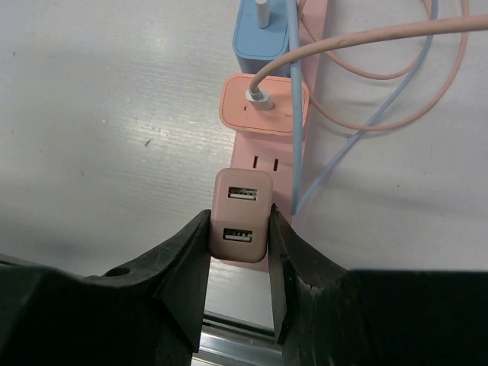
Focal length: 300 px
For the blue charger versus the pink power strip in the camera frame, the vertical direction is up.
Toward the plug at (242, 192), the blue charger must move in the image in this vertical direction: down.
